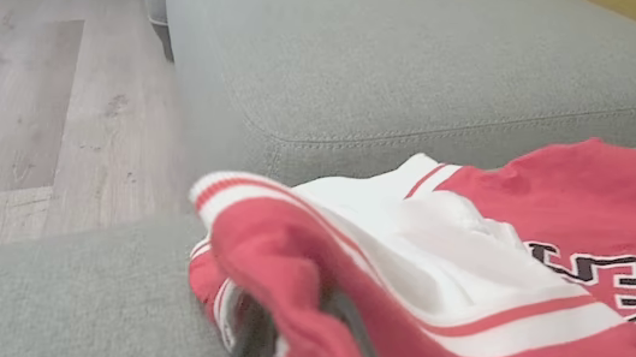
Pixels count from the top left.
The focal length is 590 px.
Question: Compute the depth of pixel [108, 197] in camera coordinates. Measure in meters.
Answer: 1.052 metres

Question: Distance from pixel [501, 25] to pixel [138, 16]? Measure in meters.
Answer: 1.711 metres

Question: How far do you reckon pixel [81, 12] is from pixel [108, 197]? Measure in meters.
Answer: 1.366 metres

Question: Is pixel [81, 12] less than 1.6 metres away from where the picture was taken? (Y/N)
Answer: N

Question: Tell me whether pixel [330, 65] is closer to the camera than pixel [138, 16]. (Y/N)
Answer: Y

